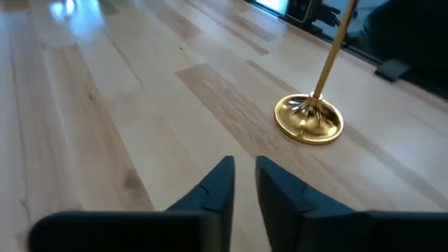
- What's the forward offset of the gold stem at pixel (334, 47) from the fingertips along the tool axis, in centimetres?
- 8.1 cm
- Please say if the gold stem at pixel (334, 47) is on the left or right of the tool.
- Right
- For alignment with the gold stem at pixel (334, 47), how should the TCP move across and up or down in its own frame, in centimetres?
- Right by 7.1 cm / up by 5.4 cm
